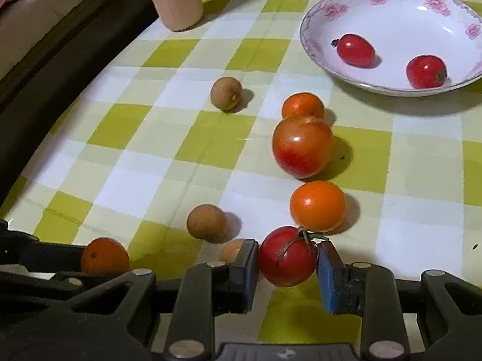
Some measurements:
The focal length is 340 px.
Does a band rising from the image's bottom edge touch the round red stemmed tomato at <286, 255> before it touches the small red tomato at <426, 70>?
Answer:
Yes
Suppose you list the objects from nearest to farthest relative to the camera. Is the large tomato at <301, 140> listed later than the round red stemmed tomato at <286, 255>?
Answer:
Yes
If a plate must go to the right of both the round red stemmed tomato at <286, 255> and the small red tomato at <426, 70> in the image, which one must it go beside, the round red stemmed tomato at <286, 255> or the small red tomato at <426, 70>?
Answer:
The small red tomato
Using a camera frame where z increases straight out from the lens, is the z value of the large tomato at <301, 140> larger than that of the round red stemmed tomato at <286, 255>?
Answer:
Yes
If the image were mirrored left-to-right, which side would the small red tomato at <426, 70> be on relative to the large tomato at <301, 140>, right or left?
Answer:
Left
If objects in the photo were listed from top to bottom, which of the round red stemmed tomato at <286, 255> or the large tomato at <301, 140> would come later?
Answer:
The round red stemmed tomato
